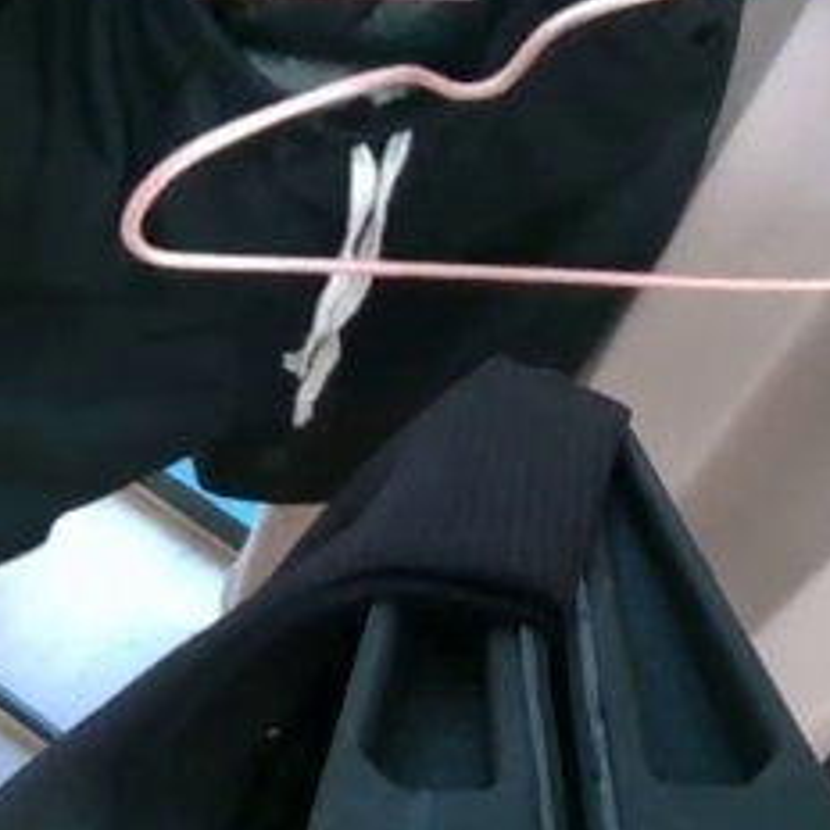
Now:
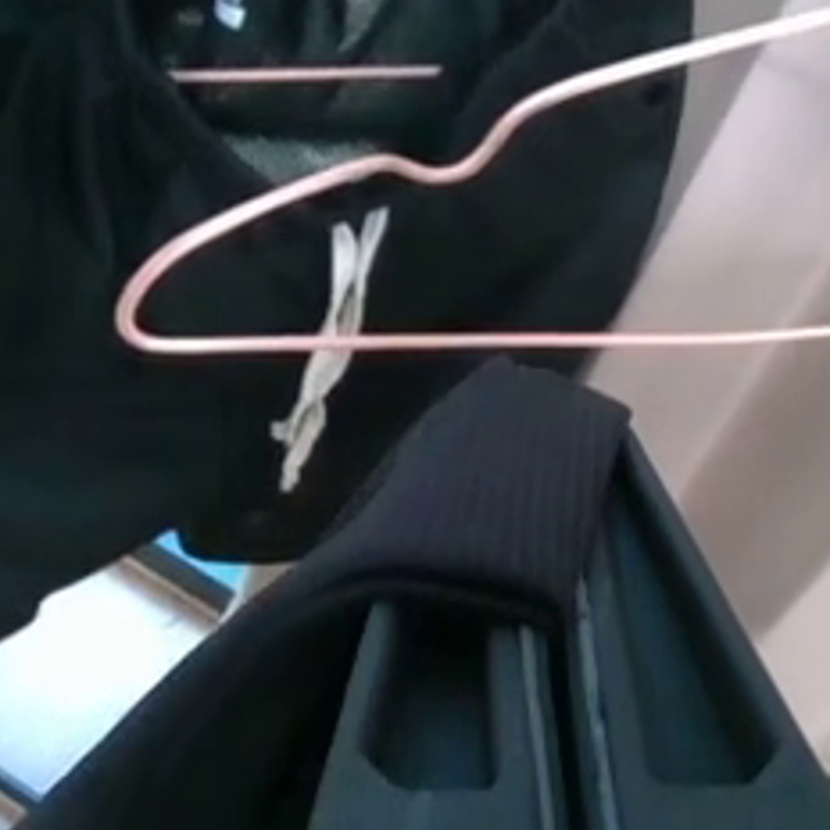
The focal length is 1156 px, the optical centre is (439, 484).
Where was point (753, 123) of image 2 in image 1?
[805, 68]
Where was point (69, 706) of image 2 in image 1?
[88, 634]
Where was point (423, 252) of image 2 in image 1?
[449, 181]
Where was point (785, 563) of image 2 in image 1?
[809, 532]
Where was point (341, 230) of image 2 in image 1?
[361, 151]
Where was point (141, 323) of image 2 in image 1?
[147, 234]
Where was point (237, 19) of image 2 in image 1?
out of view
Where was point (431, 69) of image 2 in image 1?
out of view
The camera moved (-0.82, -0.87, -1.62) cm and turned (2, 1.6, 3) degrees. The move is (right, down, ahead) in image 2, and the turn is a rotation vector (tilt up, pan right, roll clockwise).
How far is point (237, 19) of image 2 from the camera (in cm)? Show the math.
Same point in image 1: out of view, so can't triangulate
Depth by eye: about 46.1 cm
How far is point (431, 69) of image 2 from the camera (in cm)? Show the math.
Same point in image 1: out of view, so can't triangulate
Depth by eye: about 49.6 cm
